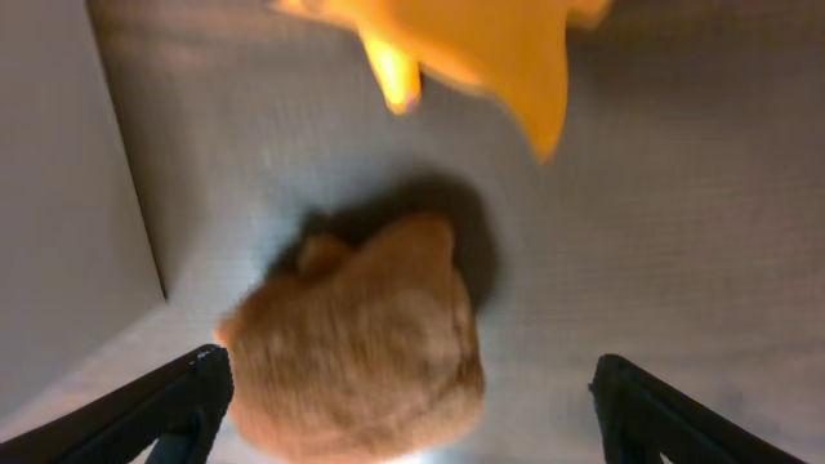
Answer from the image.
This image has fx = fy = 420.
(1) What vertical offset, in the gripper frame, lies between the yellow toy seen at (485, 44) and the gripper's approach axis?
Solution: Up: 7.0 centimeters.
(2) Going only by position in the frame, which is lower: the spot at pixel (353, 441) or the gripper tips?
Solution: The spot at pixel (353, 441).
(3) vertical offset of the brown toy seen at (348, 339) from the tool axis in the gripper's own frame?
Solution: Down: 2.2 centimeters.
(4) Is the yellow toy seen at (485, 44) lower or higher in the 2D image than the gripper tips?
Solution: Higher.
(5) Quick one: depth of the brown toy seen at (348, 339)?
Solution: 14.3 centimeters.
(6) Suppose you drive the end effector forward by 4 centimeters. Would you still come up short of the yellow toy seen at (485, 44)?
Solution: Yes.
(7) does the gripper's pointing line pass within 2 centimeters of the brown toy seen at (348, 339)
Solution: No.
